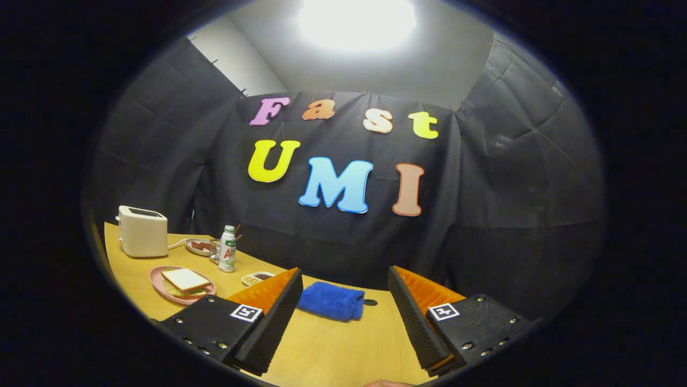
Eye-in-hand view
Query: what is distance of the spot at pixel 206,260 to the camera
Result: 49.2 centimetres
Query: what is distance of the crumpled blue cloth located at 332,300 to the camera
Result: 41.1 centimetres
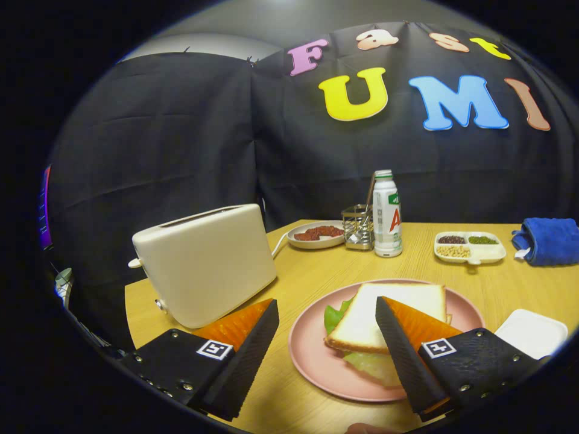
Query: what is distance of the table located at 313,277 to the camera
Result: 34.8 centimetres
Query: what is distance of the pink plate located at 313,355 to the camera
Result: 14.9 centimetres
